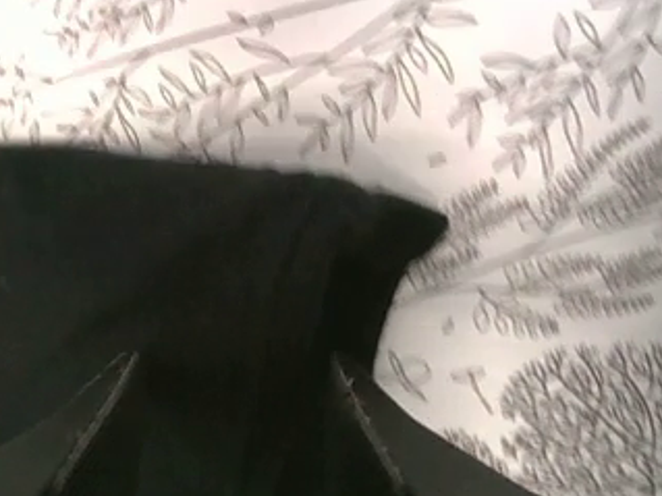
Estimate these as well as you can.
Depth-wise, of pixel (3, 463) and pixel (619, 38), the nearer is pixel (3, 463).
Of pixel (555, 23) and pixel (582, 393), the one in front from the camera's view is pixel (555, 23).
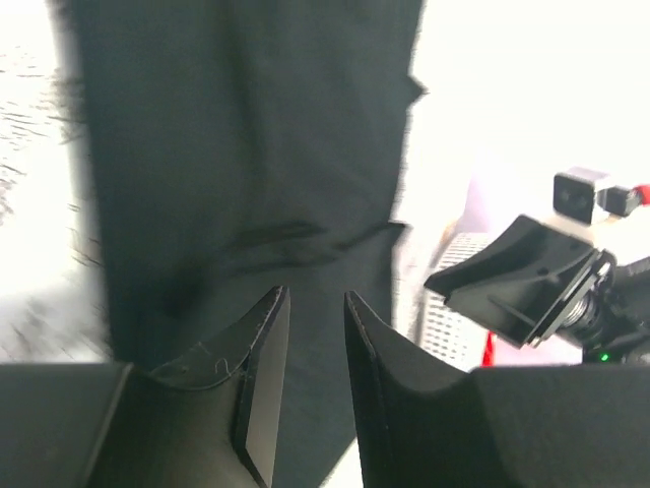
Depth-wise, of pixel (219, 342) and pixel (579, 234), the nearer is pixel (219, 342).
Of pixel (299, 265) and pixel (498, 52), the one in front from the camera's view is pixel (299, 265).
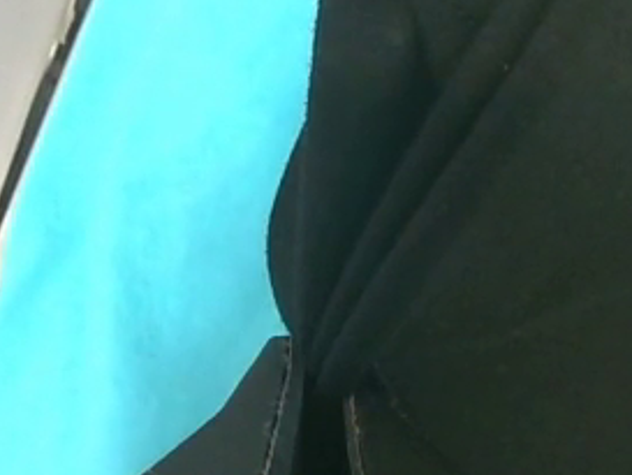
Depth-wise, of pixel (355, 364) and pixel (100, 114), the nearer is pixel (355, 364).
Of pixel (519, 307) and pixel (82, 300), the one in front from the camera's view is pixel (519, 307).
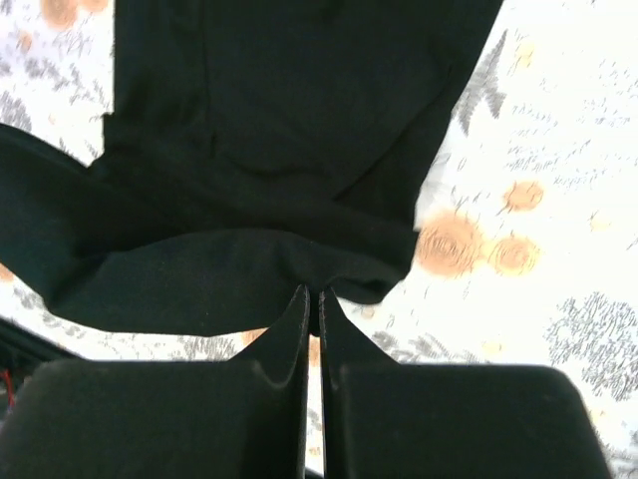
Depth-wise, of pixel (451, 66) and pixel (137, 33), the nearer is pixel (451, 66).
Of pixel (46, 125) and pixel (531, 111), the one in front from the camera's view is pixel (531, 111).
